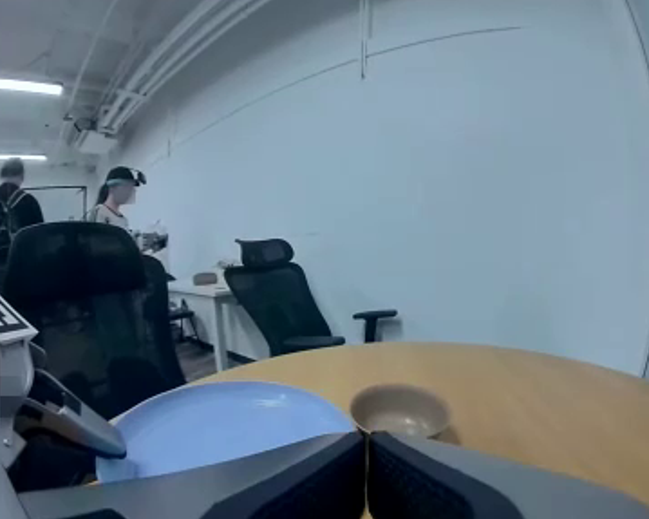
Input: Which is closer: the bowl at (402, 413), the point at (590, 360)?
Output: It looks like the bowl at (402, 413) is nearer.
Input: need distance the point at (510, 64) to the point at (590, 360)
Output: Estimated: 1.450 meters.
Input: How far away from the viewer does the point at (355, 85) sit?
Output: 1.526 meters from the camera.
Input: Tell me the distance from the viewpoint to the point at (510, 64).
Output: Estimated at 1.019 meters.
